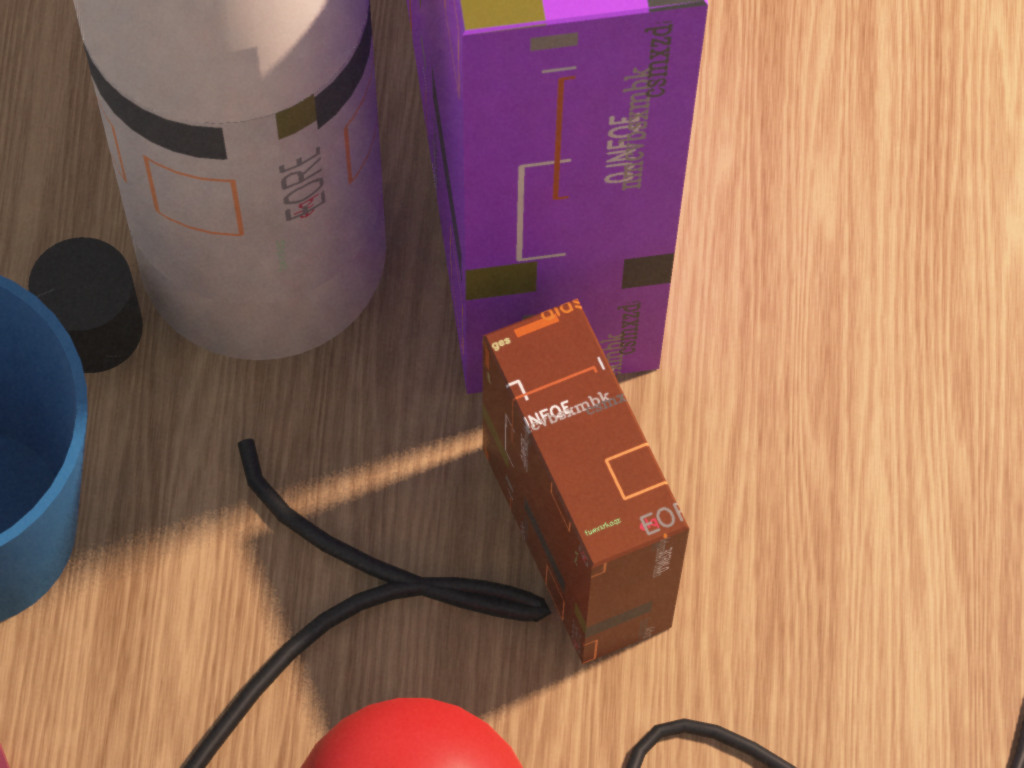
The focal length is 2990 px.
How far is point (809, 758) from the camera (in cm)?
85.3
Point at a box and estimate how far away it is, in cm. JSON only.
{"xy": [581, 481], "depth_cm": 79.6}
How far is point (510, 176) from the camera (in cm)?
76.9
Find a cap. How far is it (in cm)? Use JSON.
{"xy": [90, 299], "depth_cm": 87.3}
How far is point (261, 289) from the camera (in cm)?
85.5
